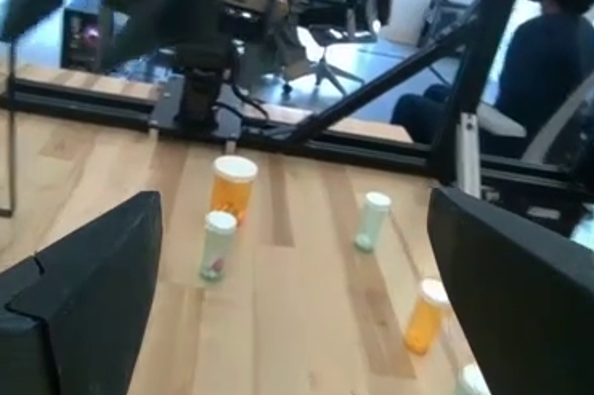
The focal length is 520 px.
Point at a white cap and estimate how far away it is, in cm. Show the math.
Pixel: (236, 167)
Opposite edges: (215, 169), (257, 169)
Size in pixels = 257 - 215 = 42 px
Physical size ~ 4.5 cm
Depth = focal length * physical size / size in pixels = 520 * 4.5 / 42 = 55.7 cm
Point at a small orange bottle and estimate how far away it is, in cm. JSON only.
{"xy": [429, 315], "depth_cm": 43.0}
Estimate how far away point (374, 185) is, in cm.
71.5
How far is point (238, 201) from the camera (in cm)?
53.9
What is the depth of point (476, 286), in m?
0.088
